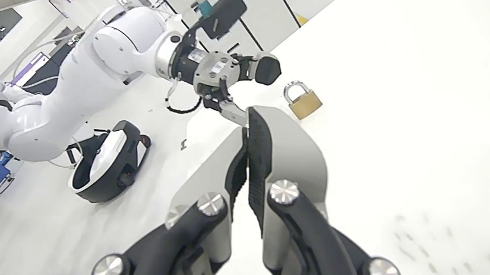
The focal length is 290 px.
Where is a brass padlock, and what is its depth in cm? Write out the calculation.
Pixel: (307, 104)
Endpoints: (289, 83), (311, 112)
Span in the image = √((311 − 289)² + (112 − 83)²) = 36 px
Actual span ≈ 5.9 cm
Distance from the camera = focal length × actual span ÷ span in the image = 290 × 5.9 ÷ 36 = 47.5 cm
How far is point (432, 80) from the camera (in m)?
0.340
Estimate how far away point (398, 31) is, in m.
0.442
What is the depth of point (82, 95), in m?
0.465
